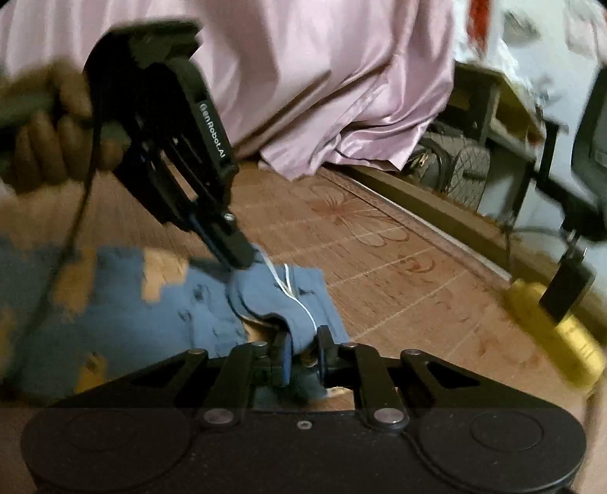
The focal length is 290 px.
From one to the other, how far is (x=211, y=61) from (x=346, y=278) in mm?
420

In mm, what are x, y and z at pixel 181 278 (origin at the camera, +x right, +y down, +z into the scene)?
(-103, 26, 227)

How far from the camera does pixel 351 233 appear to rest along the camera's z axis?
14.87 inches

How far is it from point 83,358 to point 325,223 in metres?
0.32

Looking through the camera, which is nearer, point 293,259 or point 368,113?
point 293,259

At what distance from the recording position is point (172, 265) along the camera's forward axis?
0.780 ft

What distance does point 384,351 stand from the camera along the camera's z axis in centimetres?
21.5

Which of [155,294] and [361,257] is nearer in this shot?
[155,294]

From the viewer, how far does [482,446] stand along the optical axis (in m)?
0.04

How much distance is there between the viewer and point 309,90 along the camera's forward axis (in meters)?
0.43

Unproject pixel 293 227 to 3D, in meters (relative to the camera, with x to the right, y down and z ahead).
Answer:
(-0.013, -0.025, 0.367)

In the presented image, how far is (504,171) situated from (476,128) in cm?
111.4

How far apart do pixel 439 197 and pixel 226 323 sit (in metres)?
0.41

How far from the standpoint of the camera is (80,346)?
0.15 m

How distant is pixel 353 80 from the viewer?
48.9cm

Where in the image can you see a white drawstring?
[290, 294]

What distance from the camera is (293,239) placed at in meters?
0.34

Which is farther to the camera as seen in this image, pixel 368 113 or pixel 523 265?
pixel 368 113
